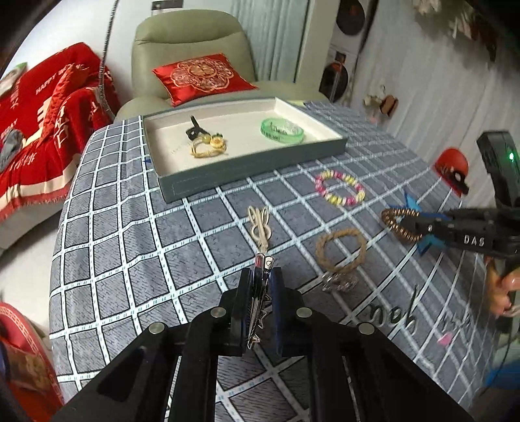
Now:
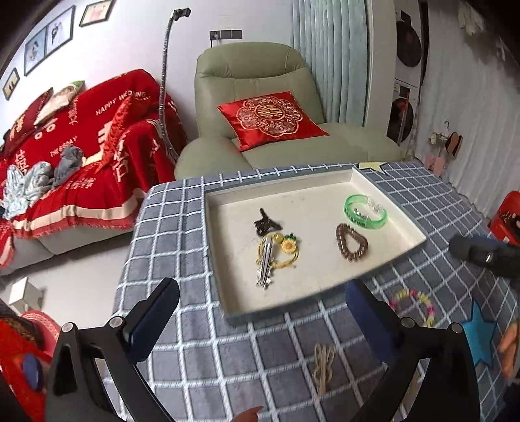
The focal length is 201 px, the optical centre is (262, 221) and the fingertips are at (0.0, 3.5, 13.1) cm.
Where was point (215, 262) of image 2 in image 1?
[152, 157]
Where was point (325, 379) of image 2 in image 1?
[265, 236]
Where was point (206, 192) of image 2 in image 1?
[144, 117]
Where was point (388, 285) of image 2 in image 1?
[312, 169]
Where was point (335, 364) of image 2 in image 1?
[272, 222]
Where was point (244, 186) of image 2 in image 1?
[178, 110]
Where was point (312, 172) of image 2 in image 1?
[240, 100]
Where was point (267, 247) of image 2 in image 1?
[197, 144]
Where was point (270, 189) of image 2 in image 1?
[201, 113]
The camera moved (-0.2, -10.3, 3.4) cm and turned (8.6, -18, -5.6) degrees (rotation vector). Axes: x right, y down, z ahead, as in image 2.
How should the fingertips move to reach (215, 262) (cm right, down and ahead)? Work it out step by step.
Same point in image 1: (152, 157)
Lens distortion: too large to triangulate
Depth ≈ 22.2 cm
Right of the camera ≈ -5.4 cm
Down from the camera ≈ 4.6 cm
Offset = (right, down, depth) − fingertips = (-5.4, 4.6, 22.2) − (0.0, 3.5, 13.1) = (-5.4, 1.1, 9.1) cm
If I closed now, would that point be between the fingertips? no
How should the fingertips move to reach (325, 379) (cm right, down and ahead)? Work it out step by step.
Same point in image 1: (265, 236)
Lens distortion: too large to triangulate
Depth ≈ 13.5 cm
Right of the camera ≈ 5.8 cm
Down from the camera ≈ 14.5 cm
Offset = (right, down, depth) − fingertips = (5.8, 14.5, 13.5) − (0.0, 3.5, 13.1) = (5.8, 11.0, 0.4) cm
If I closed now, would that point be between the fingertips? no
